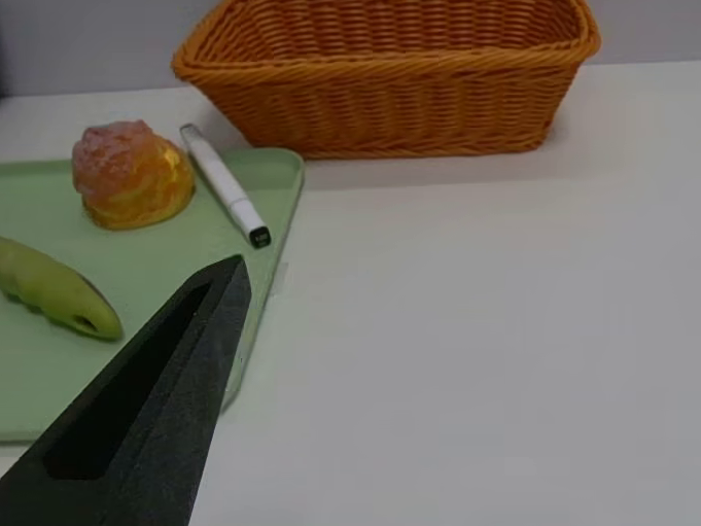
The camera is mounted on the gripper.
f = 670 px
Straight-line distance, the white marker at 224,184 to the orange basket at 397,59 (mm)? Number only.
=> 141
Is the pinkish-tan bun at 132,174 less than 800 millimetres out from the lens?
=> Yes.
Determine the distance from the pinkish-tan bun at 132,174 to the green-handled brush at 27,280. Use mm. Number only.
=> 96
Which one's further back, the white marker at 224,184 or the point at 248,506?
=> white marker at 224,184
Give me the range from the camera to the green-handled brush at 27,280. Use mm. Number only.
=> 400
Which of the orange basket at 397,59 and the point at 126,447 is at the front, depth-wise?
=> point at 126,447
Which is farther from the spot the photo was taken from, the point at 661,168 or the point at 225,344?
=> point at 661,168
What's the depth to the point at 607,330 (mm)? Number only.
=> 338
